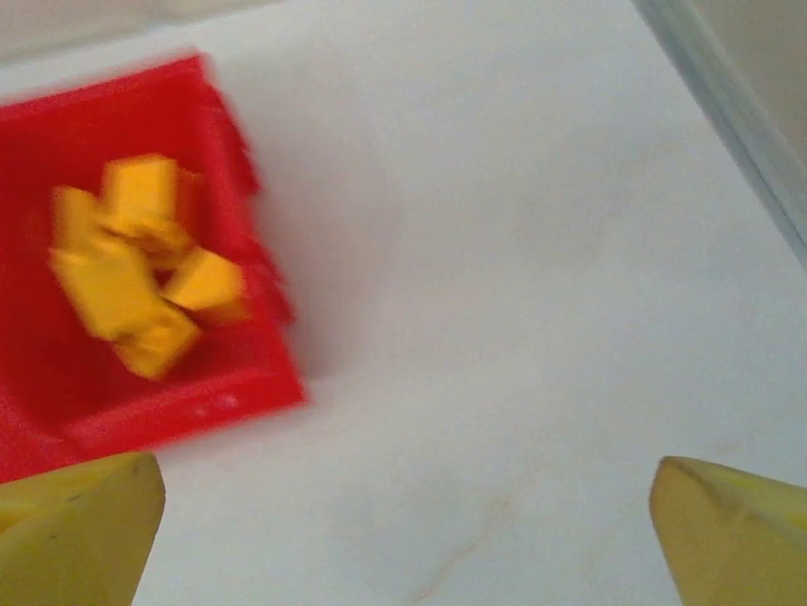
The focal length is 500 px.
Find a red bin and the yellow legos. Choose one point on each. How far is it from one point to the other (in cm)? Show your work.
Red bin: pixel (191, 404), depth ≈ 22.0 cm
Yellow legos: pixel (133, 270), depth ≈ 23.6 cm
Offset across the image ≈ 7.0 cm
Depth offset = 23.6 - 22.0 = 1.6 cm
Total distance = √(offset across the image² + depth offset²) = √(7.0² + 1.6²) = 7.2 cm
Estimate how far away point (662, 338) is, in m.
0.263
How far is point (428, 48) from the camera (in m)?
0.346
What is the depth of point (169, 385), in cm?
26.2
